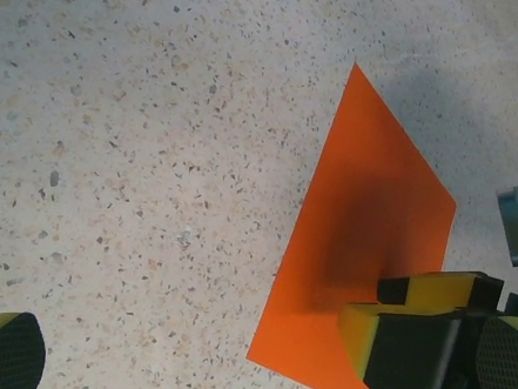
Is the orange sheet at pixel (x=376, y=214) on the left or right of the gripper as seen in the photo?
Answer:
Confirmed: right.
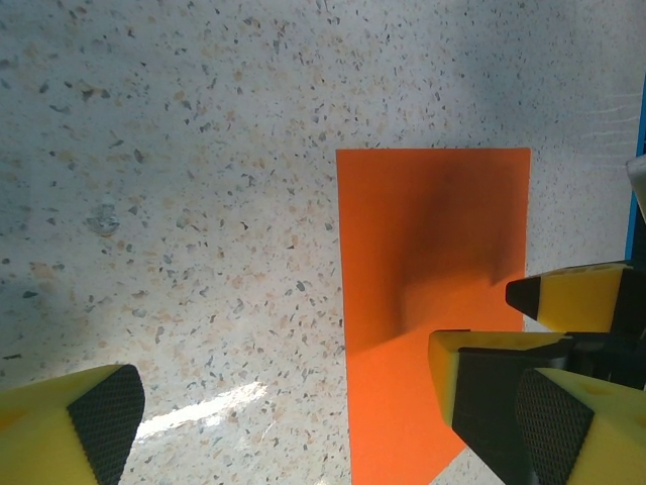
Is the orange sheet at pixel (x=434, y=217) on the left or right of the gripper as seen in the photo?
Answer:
Confirmed: right.
